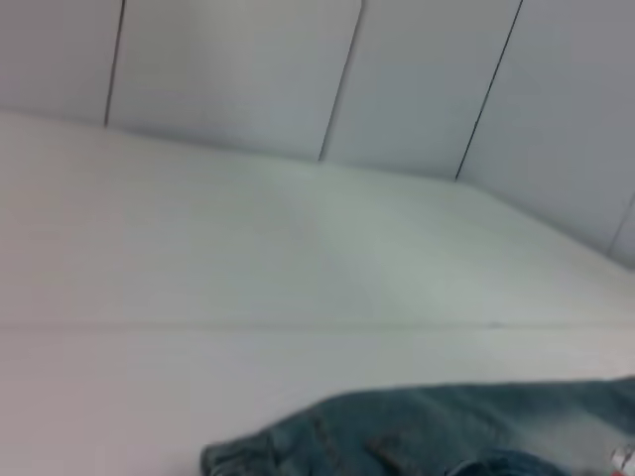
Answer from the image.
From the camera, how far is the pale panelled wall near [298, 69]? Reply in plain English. Depth: 1.042 meters.
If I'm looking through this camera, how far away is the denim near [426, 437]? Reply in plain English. Maybe 0.400 meters.
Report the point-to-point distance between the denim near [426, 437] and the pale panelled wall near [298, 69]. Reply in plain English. That's roughly 0.775 meters.
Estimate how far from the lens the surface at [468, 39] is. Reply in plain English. Roughly 1.185 meters from the viewpoint.
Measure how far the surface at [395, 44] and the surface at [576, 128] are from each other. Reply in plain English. Around 0.381 meters, point to point.
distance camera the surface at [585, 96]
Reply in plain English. 1.140 meters, roughly.
